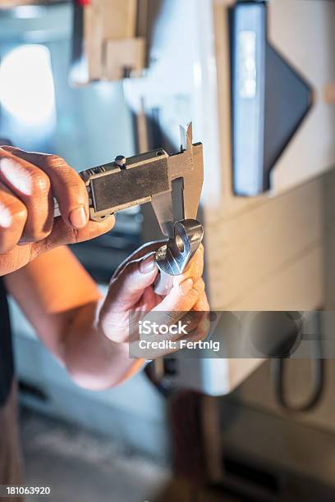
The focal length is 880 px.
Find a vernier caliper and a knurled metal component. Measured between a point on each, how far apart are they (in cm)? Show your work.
Vernier caliper: pixel (162, 193), depth ≈ 56.7 cm
Knurled metal component: pixel (177, 253), depth ≈ 60.4 cm
Offset across the image ≈ 4.0 cm
Depth offset = 60.4 - 56.7 = 3.7 cm
Total distance = sqrt(offset across the image^2 + depth offset^2) = sqrt(4.0^2 + 3.7^2) = 5.4 cm
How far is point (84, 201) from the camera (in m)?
0.540
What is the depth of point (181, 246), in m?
0.597
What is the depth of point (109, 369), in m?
0.880
